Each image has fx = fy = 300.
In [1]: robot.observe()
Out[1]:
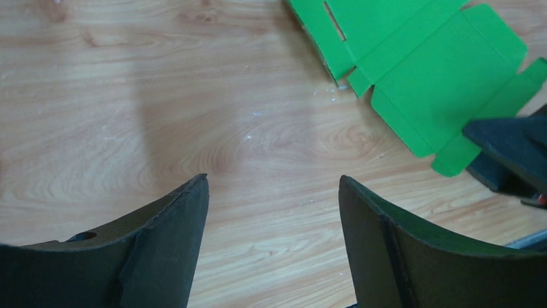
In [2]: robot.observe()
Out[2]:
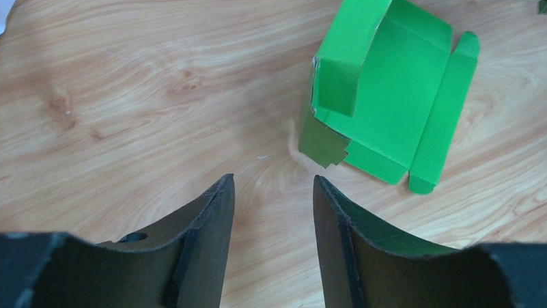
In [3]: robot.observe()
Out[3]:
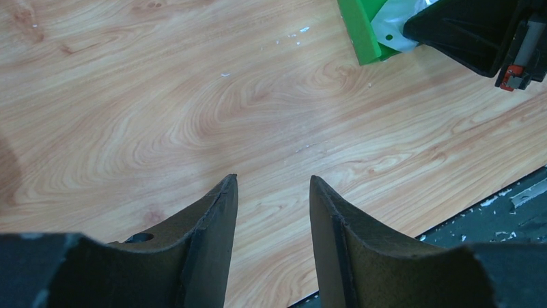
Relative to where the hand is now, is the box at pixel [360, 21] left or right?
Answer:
Right
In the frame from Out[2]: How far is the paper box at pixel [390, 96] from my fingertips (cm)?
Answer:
14.1 cm
